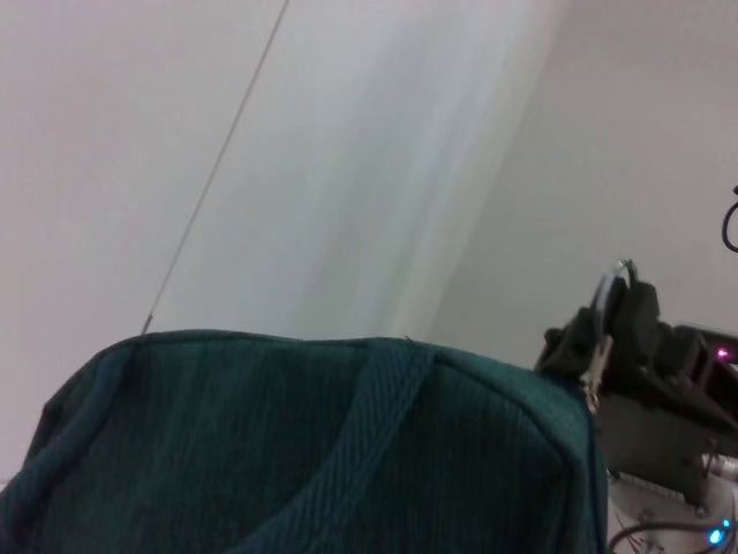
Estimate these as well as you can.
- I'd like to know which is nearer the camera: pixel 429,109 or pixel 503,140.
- Pixel 429,109.
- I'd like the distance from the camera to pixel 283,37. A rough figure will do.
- Roughly 0.6 meters.
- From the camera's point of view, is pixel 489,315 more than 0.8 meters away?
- Yes.
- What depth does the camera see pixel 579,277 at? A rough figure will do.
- Roughly 1.5 meters.
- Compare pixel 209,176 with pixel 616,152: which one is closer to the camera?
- Pixel 209,176.
